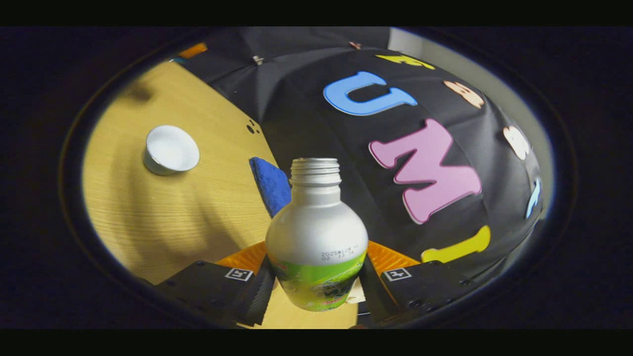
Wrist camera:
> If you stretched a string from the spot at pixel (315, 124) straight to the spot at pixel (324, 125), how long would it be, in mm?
36
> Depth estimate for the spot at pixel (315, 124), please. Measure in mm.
489
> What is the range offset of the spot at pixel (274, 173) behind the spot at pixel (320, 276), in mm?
321
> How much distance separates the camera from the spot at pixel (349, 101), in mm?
432
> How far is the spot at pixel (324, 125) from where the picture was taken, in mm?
478
